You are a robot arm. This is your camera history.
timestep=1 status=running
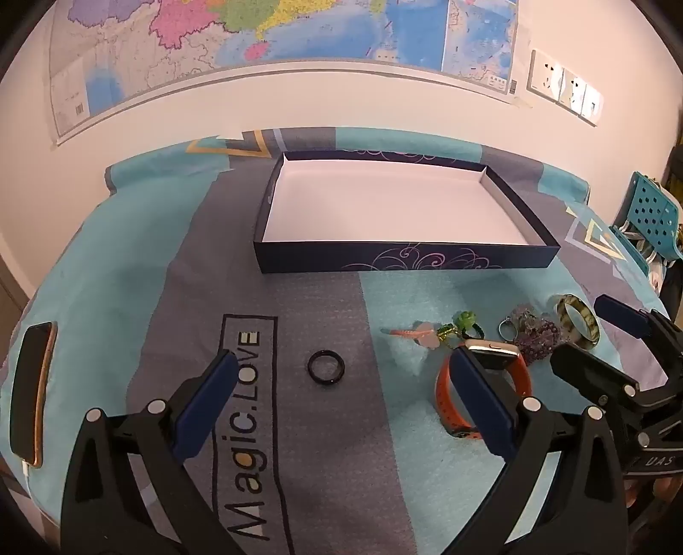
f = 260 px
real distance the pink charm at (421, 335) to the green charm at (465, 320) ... 3.7 cm
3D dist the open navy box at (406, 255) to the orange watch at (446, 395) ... 10.8 cm
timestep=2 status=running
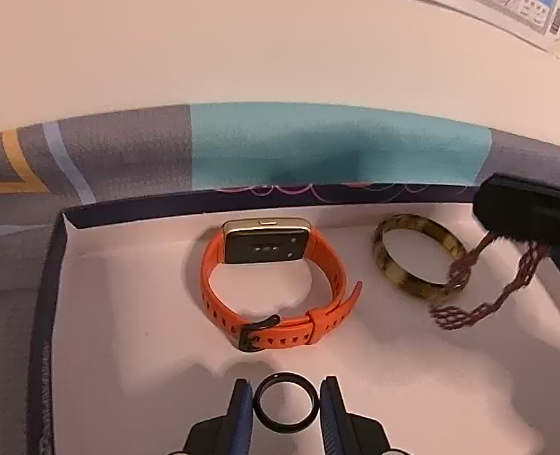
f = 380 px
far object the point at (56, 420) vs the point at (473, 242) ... the point at (473, 242)
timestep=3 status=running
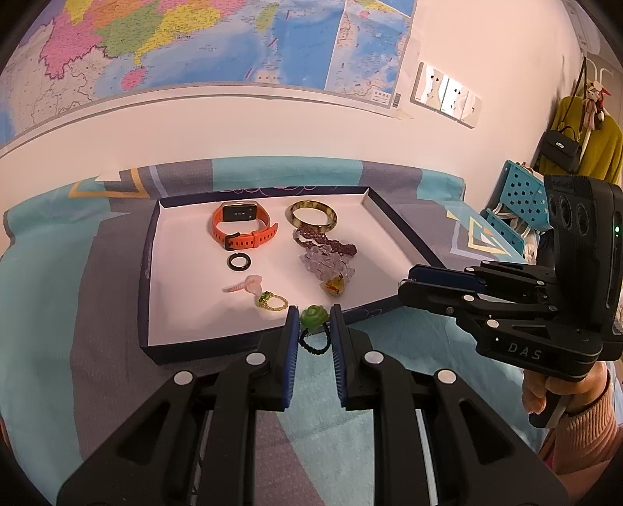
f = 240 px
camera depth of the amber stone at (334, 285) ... 22.2 cm
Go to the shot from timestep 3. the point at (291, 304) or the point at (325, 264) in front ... the point at (291, 304)
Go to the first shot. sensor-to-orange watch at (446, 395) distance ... 13.2 cm
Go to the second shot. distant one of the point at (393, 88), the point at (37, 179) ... the point at (393, 88)
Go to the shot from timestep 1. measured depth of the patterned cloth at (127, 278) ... 18.9 cm
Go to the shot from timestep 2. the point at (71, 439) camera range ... 11.2 cm
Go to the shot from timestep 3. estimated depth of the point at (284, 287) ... 21.9 cm
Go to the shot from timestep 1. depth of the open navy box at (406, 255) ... 19.9 cm
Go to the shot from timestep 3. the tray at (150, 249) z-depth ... 18.9 cm
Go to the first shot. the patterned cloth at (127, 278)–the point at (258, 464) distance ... 20.5 cm
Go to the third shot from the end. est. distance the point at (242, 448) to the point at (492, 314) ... 20.0 cm
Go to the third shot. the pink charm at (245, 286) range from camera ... 20.7 cm
